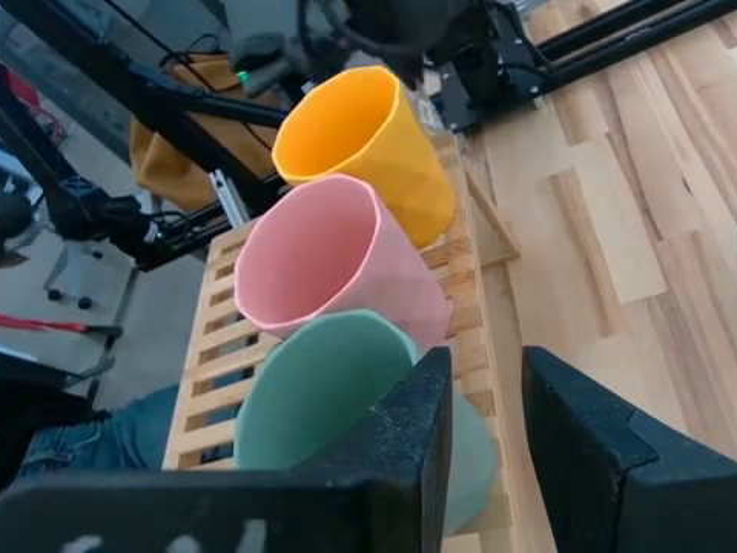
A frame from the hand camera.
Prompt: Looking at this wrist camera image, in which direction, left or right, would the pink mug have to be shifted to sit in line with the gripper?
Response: Right.

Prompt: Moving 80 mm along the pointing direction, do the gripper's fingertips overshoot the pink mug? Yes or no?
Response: No.

